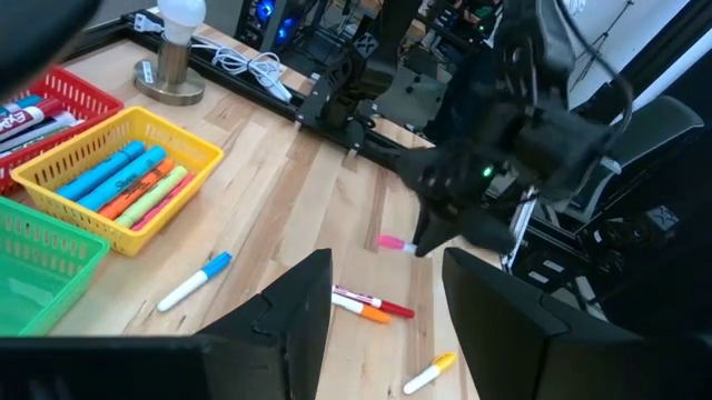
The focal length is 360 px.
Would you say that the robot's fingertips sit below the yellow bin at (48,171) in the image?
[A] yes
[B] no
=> A
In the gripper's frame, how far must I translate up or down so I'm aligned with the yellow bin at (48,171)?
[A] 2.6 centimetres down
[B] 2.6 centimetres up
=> A
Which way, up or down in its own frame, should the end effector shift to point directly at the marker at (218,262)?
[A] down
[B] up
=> A
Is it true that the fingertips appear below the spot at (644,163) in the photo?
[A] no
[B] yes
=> B
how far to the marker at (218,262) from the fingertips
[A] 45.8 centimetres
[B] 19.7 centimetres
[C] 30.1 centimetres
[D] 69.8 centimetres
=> C
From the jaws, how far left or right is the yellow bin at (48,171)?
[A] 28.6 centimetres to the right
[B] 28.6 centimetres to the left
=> B
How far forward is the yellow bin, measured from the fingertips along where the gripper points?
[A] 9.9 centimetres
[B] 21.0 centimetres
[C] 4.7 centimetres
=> B
